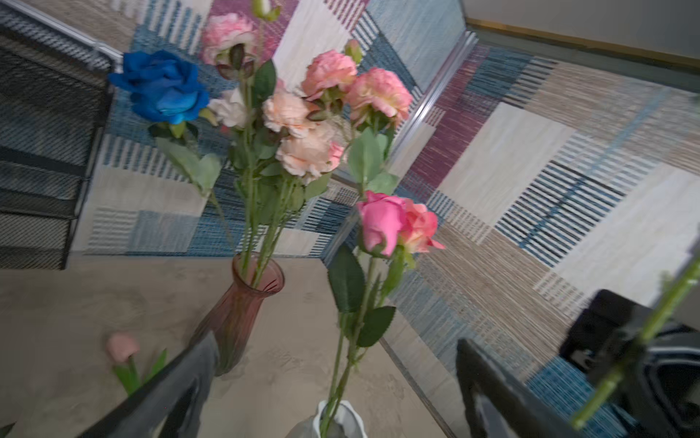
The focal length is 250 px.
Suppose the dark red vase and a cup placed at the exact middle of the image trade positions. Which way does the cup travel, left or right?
left
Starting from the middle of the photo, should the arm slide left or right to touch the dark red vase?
left
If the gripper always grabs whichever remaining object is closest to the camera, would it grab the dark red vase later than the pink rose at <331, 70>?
yes
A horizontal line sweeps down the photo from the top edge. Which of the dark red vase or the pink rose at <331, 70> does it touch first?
the pink rose
